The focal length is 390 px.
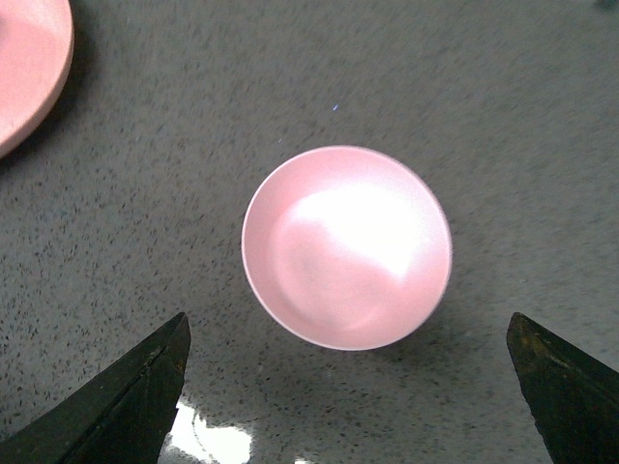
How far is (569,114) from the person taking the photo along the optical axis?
1.032 feet

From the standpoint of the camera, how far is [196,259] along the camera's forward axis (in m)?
0.25

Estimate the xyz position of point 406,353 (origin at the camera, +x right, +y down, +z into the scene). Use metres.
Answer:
(0.062, 0.075, 0.246)

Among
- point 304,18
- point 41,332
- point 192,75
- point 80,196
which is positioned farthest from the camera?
point 304,18

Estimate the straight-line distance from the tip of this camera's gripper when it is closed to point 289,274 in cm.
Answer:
15.1

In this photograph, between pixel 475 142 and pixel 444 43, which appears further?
pixel 444 43

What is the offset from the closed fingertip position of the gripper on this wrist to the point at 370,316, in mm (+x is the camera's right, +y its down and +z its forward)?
(31, 28, 144)

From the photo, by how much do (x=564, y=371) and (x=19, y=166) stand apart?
12.44 inches

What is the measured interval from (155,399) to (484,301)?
0.763 feet

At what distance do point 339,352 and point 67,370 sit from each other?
6.42 inches

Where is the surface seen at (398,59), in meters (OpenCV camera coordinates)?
(0.073, -0.146, 0.316)

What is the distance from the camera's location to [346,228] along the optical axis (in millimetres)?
266

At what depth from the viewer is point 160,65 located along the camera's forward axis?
0.957 ft

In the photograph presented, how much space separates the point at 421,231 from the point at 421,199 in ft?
0.07

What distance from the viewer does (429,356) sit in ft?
0.81

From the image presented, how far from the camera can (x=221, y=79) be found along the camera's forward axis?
11.54 inches

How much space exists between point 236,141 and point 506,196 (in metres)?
0.20

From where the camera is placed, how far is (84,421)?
6.4 cm

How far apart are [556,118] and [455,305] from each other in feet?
0.61

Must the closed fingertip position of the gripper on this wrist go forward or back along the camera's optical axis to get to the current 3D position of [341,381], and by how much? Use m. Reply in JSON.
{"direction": "forward", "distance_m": 0.137}

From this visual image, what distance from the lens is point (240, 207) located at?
0.867ft

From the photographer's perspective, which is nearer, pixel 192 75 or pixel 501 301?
pixel 501 301

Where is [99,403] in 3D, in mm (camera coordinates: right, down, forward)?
(-37, 30, 68)

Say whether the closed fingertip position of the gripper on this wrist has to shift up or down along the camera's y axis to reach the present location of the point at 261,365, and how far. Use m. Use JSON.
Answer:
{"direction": "down", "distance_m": 0.057}

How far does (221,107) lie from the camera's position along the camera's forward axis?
0.28 meters

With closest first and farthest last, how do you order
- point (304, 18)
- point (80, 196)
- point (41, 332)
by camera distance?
point (41, 332) < point (80, 196) < point (304, 18)
